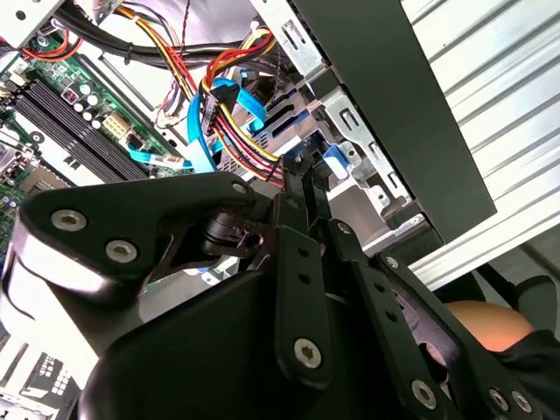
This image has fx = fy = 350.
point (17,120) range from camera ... 30.1 cm
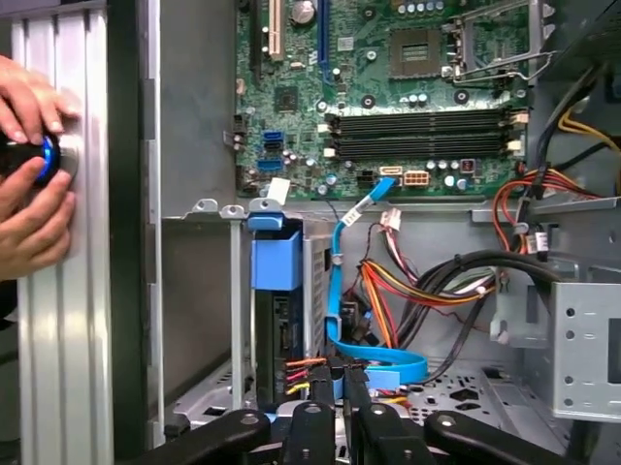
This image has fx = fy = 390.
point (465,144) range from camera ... 30.5 cm
